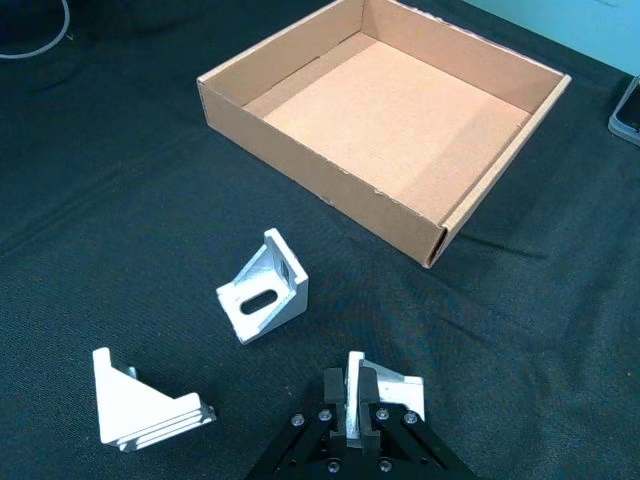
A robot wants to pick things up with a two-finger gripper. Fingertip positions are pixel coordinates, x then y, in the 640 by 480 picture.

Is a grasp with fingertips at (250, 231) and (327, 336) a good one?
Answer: Yes

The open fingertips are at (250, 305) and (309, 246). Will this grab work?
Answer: Yes

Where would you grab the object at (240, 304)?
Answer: [[250, 254], [298, 323]]

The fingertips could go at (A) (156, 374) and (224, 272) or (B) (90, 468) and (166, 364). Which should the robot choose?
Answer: B

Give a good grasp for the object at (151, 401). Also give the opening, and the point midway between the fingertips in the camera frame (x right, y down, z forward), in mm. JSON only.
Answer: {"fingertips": [[111, 478], [175, 375]], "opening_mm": 47, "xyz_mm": [-79, 83, 178]}

